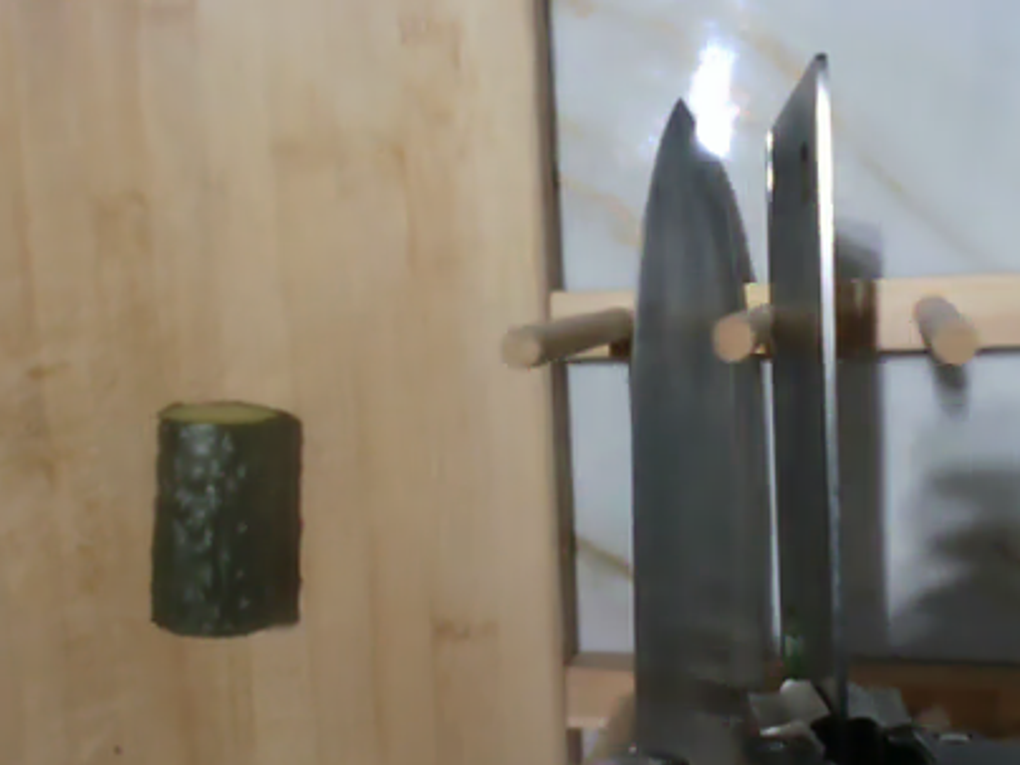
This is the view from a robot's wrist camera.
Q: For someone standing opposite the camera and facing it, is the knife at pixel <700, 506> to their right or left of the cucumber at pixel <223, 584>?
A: left
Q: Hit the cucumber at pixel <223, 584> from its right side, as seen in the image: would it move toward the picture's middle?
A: no
